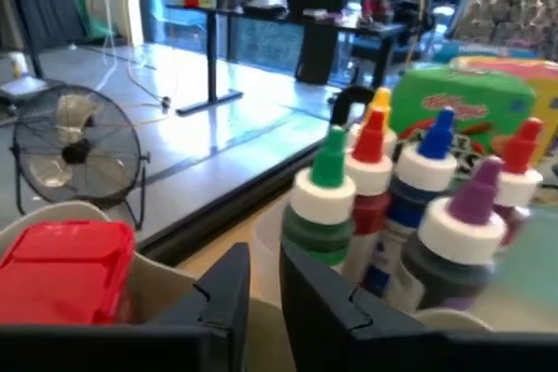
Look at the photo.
What's the remaining forward stroke to the red bottle at column 369, row 165 (inches)? Just the number.
2.8

What's the remaining forward stroke to the red container at column 56, row 284 (inches)? Just the number.
0.2

left or right to line up w/ the red bottle at column 369, row 165?
right

